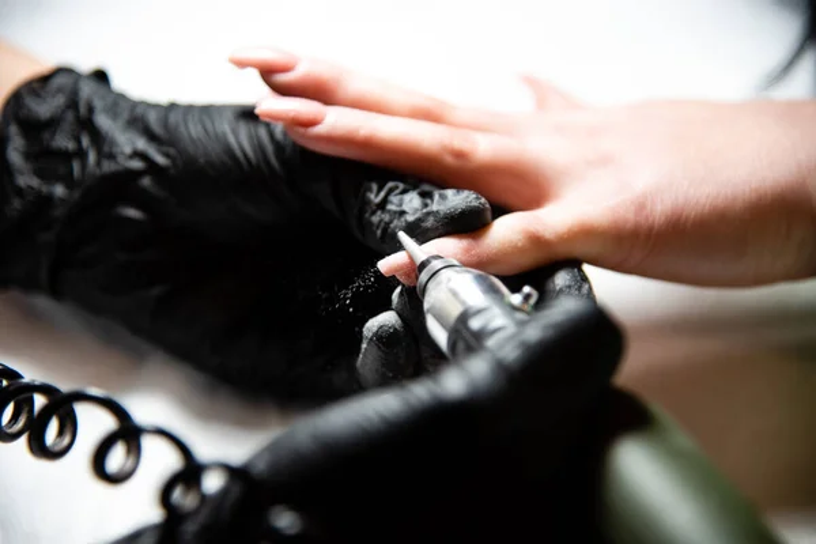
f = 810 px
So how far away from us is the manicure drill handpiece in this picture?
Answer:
9.0 inches
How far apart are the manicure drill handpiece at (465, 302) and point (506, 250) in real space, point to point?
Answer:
2.4 inches
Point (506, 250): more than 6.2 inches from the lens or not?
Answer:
yes
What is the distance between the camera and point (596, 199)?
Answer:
13.0 inches
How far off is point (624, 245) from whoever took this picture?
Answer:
12.9 inches
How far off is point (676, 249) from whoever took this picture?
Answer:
13.3 inches
